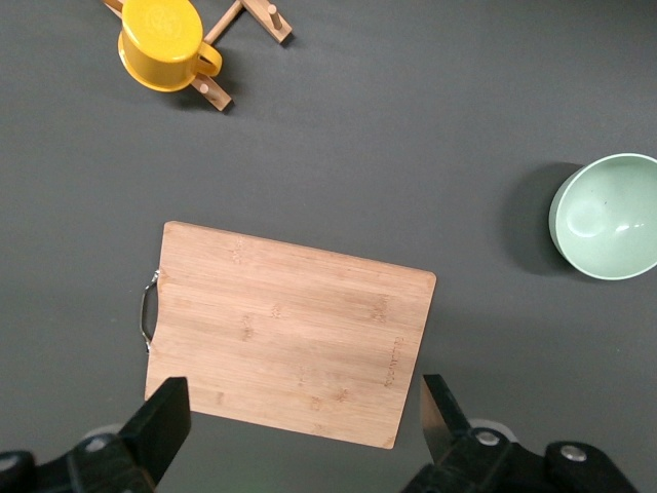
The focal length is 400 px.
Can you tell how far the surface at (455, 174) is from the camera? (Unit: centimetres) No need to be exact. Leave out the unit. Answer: 47
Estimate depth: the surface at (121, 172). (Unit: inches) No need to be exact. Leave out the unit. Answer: 19
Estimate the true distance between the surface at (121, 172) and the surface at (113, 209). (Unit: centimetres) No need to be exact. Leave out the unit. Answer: 5
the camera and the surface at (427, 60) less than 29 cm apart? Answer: No.
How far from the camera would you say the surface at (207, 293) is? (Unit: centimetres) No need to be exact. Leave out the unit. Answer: 49
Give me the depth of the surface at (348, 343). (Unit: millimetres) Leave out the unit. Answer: 498
